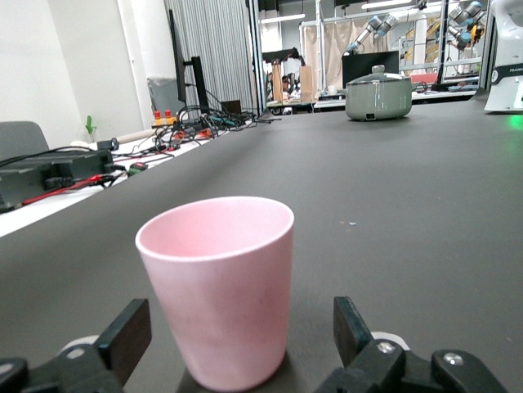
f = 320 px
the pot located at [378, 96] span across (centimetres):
23.8
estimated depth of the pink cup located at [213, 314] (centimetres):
13.6
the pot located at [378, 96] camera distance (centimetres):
114.3
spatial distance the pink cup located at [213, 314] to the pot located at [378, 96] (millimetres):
1177
